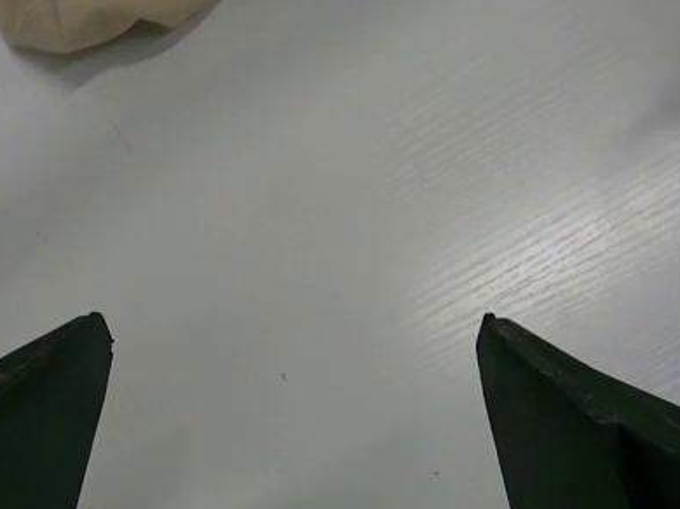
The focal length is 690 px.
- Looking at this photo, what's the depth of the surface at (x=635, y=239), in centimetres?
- 29.7 centimetres.
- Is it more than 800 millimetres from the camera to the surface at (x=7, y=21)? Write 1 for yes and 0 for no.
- 0
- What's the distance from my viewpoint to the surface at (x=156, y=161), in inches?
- 12.6 inches.
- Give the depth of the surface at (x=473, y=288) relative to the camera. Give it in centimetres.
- 29.6 centimetres.
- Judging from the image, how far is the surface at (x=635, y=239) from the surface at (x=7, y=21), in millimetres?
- 313 millimetres.
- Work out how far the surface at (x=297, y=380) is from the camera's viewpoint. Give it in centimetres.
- 29.2 centimetres.
